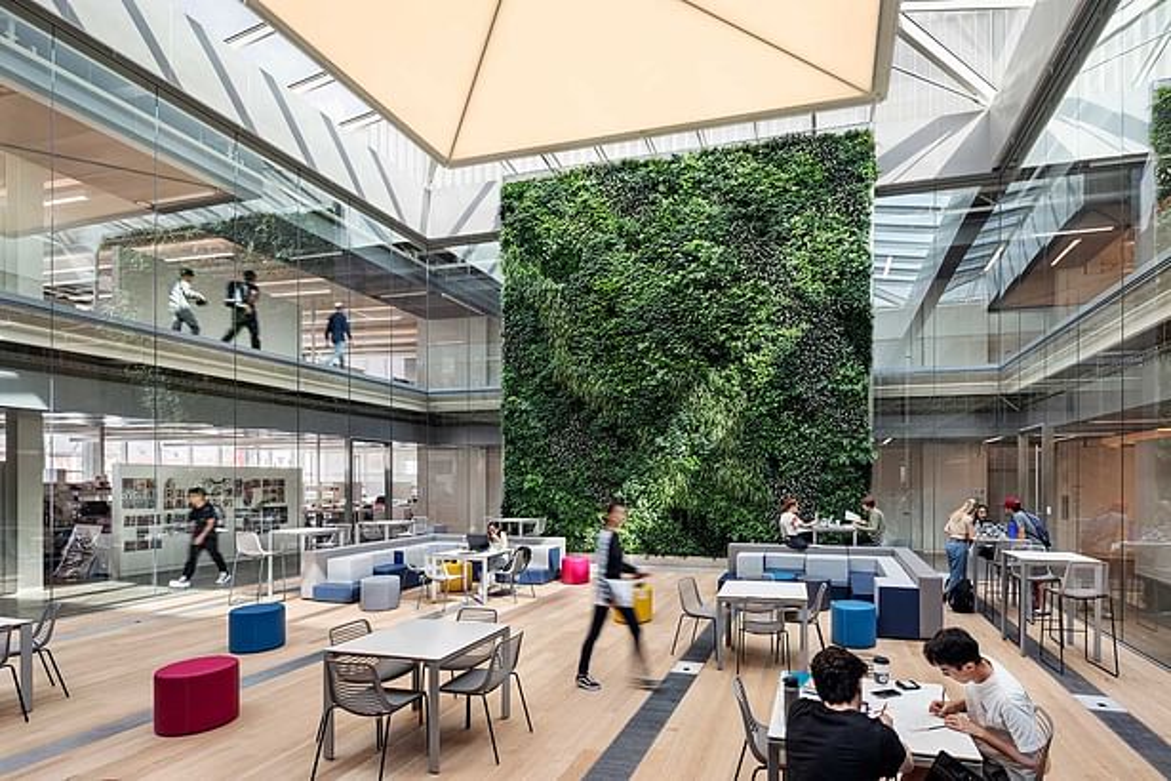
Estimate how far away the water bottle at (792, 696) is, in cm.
500.4
